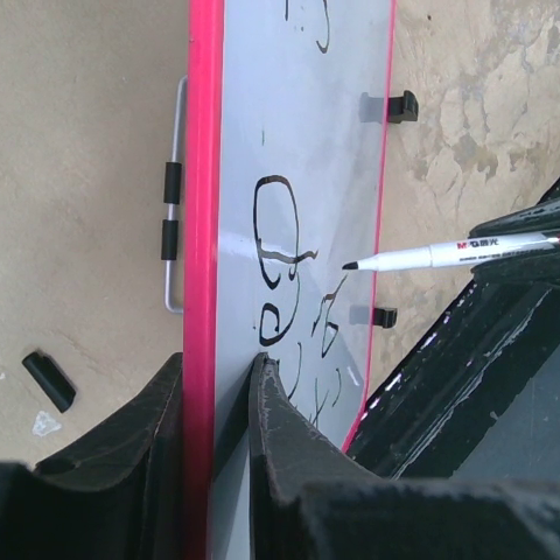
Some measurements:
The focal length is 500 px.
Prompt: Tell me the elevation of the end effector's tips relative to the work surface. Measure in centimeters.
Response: 19 cm

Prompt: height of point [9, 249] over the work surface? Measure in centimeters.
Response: 0 cm

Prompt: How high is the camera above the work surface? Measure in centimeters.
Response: 33 cm

